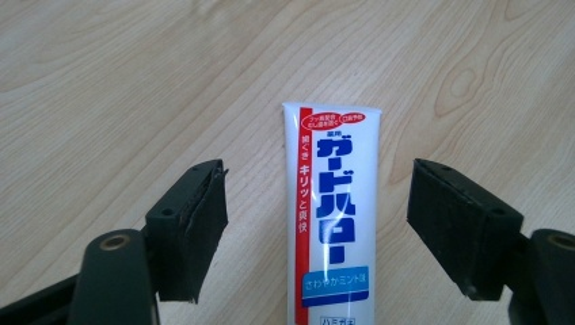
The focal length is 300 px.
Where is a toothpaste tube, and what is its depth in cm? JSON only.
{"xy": [332, 132], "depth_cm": 17.1}
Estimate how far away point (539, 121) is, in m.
0.190
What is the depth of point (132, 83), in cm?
19.6
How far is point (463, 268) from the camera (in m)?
0.075
